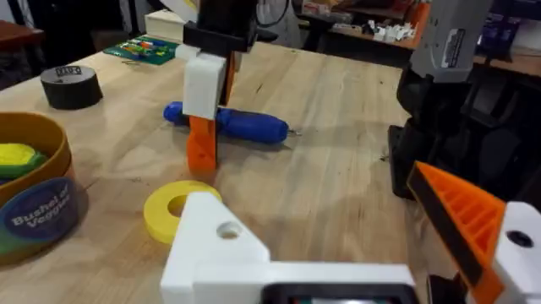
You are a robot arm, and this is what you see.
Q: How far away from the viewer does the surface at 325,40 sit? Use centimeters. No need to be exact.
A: 201 centimeters or so.
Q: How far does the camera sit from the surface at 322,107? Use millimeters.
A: 627 millimeters or so.
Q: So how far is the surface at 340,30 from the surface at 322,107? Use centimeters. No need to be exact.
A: Straight line: 138 centimeters.
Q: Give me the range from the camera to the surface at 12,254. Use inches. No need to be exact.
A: 11 inches or so.
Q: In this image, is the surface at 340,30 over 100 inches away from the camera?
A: No.
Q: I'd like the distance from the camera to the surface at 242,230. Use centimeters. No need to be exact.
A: Depth: 13 centimeters.
